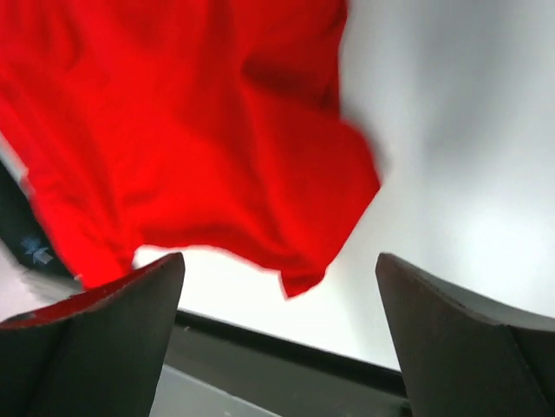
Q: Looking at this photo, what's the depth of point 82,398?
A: Roughly 8 cm.
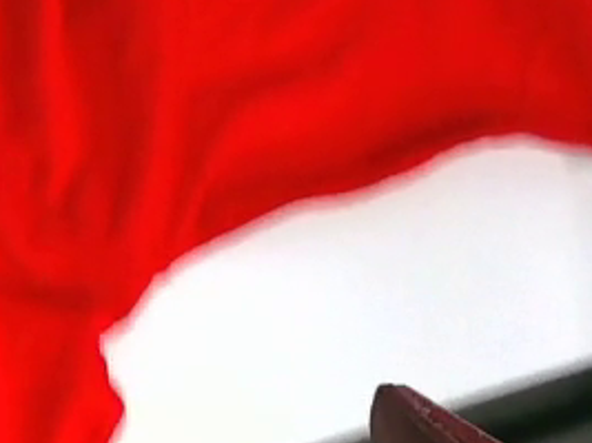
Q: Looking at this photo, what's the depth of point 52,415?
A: Roughly 32 cm.
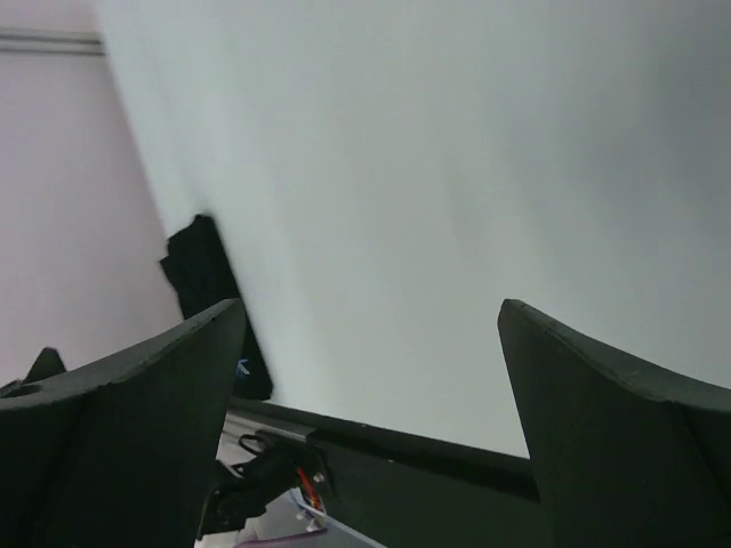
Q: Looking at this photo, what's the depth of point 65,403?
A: Roughly 7 cm.
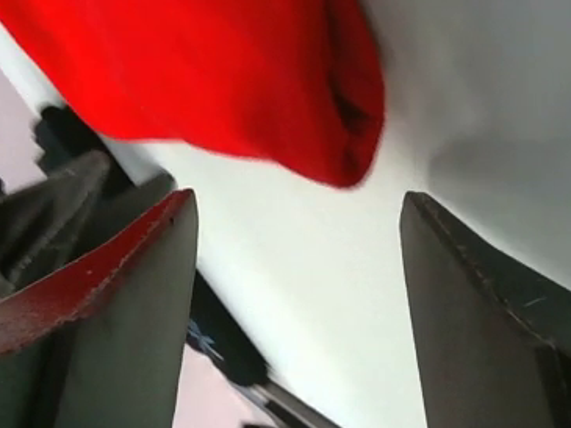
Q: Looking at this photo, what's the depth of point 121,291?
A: Roughly 10 cm.
